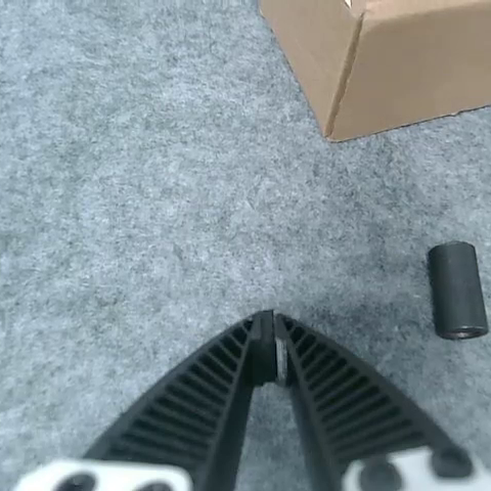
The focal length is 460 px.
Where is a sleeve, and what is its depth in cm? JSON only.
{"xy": [457, 289], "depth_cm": 17.1}
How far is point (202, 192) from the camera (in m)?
0.191
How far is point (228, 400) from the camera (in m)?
0.092
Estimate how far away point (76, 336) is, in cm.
16.2
